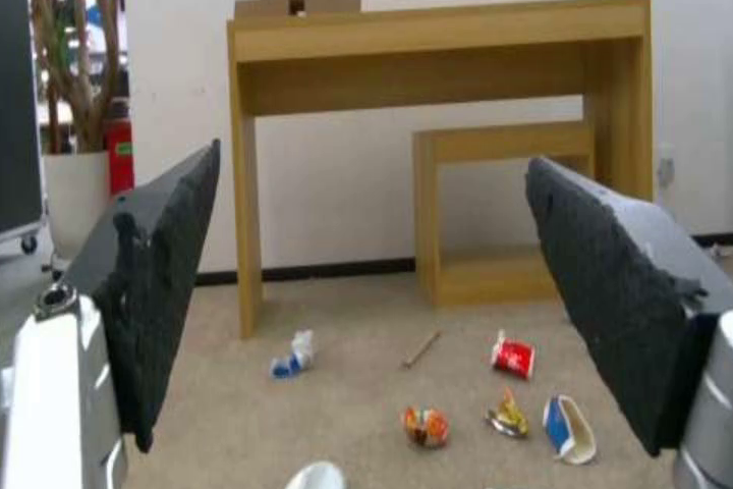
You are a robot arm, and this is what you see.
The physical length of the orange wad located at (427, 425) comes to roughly 9 cm.
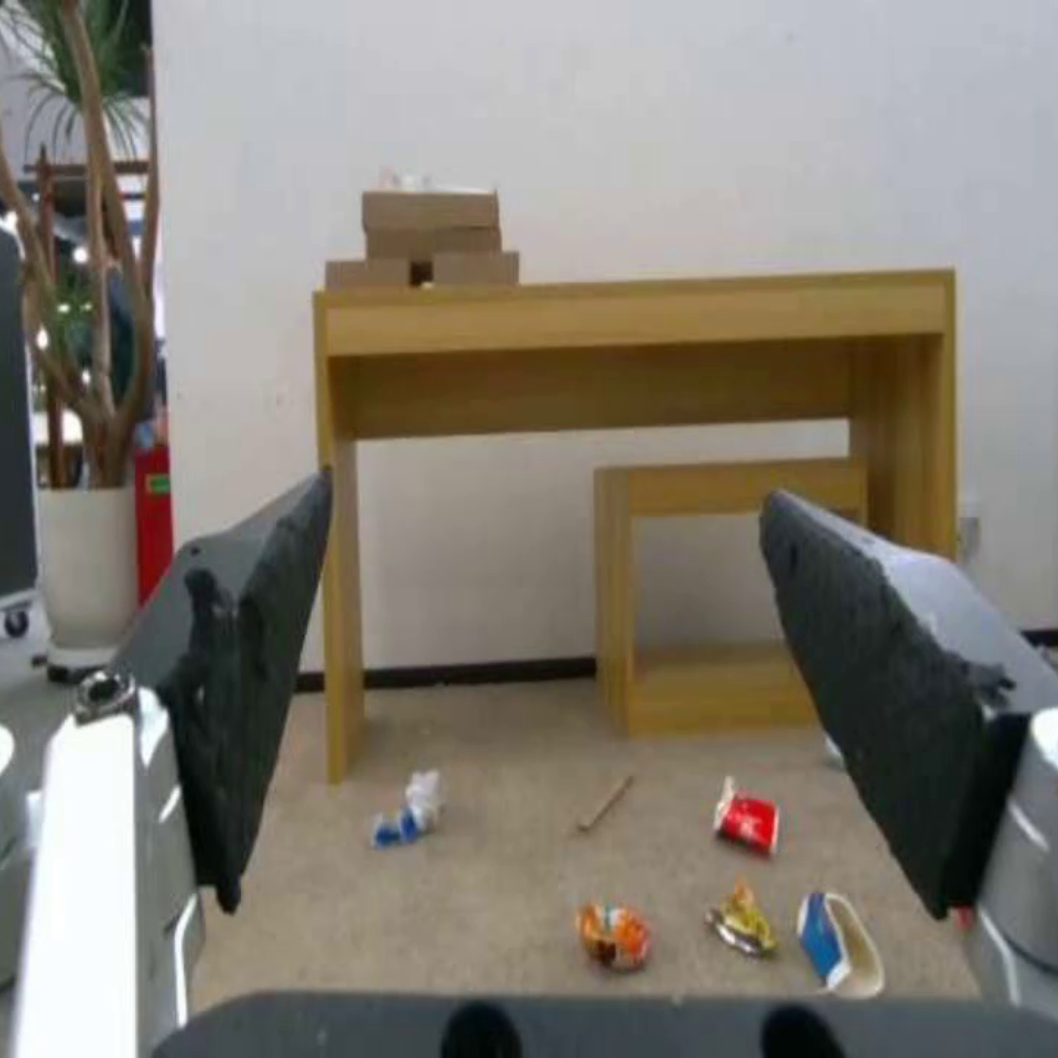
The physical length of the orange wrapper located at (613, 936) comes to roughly 9 cm.
